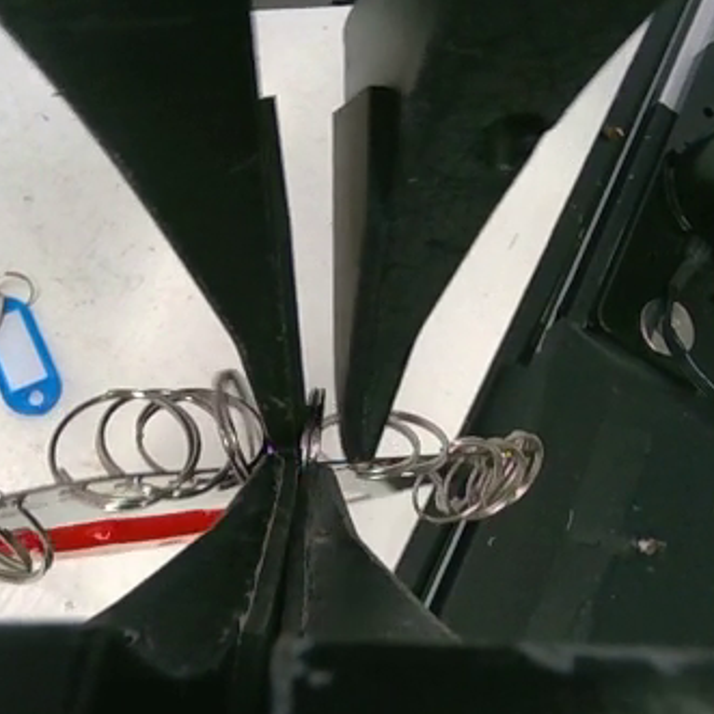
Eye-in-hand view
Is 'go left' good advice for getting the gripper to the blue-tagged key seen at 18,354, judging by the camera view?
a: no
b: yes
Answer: b
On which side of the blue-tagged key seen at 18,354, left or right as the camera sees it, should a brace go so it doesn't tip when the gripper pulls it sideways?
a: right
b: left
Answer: a
